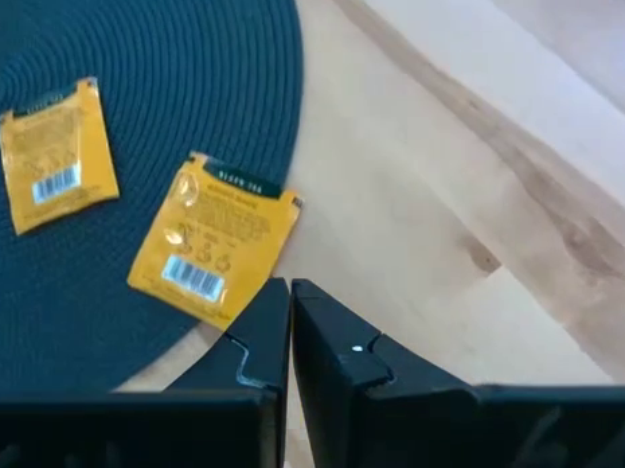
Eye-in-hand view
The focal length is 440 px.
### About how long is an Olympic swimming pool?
50 meters

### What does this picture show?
It shows a dark gripper above a light wooden surface, near two yellow packets and a round blue mat.

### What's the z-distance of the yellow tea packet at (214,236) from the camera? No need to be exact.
About 8in

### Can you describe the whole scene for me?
Two yellow packets with barcodes and dark green strips lie on or partly on a round, dark blue ridged mat. The mat sits on a light wooden surface with visible grain and a knot. Dark gripper fingers reach in from the bottom edge, close to one of the packets.

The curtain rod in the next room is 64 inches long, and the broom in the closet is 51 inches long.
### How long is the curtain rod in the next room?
The curtain rod is 64 inches long.

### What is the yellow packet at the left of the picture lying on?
It is lying on a round, dark blue ridged mat.

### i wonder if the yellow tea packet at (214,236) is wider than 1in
Yes

